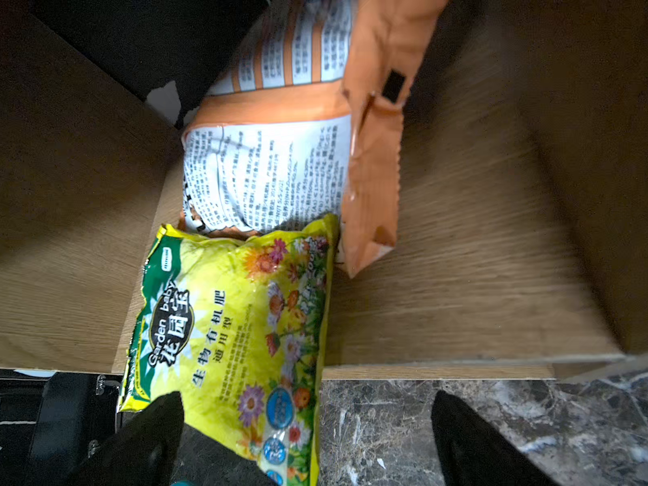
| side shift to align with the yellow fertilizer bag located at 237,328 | Left 3.0 cm |
